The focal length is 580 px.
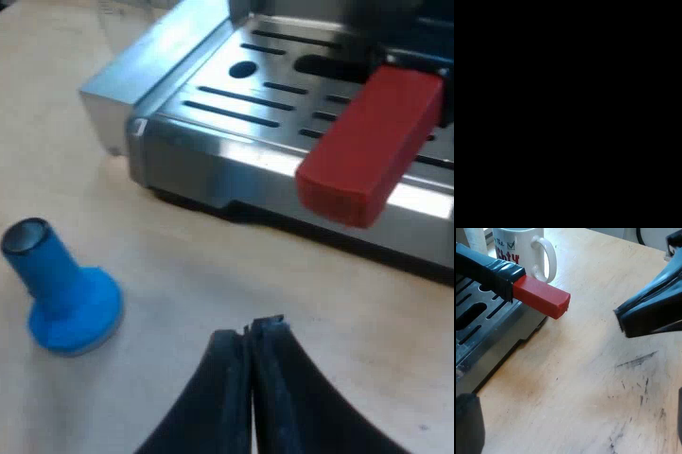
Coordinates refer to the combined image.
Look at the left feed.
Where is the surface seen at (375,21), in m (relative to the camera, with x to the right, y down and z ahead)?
(0.090, -0.125, 0.353)

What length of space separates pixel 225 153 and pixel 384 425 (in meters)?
0.158

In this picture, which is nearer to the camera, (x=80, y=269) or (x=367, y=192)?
(x=367, y=192)

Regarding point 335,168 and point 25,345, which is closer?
point 335,168

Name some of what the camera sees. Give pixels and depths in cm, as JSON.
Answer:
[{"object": "blue tamper", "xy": [59, 293], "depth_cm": 29.1}]

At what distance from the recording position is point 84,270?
0.317 meters

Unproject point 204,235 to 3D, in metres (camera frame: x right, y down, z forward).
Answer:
(-0.013, 0.005, 0.349)

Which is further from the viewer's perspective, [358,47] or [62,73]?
[62,73]

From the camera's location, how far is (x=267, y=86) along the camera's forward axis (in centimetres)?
34.2

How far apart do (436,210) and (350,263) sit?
6.7 centimetres

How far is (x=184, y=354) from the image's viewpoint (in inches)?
11.62

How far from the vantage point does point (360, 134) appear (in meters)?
0.150

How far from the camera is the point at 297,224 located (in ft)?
1.048

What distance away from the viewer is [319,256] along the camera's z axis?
0.320 meters

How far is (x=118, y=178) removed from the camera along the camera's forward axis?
1.324ft

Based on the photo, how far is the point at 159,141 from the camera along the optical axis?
0.337 metres

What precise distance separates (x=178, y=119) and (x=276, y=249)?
94 millimetres

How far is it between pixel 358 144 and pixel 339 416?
8.6cm
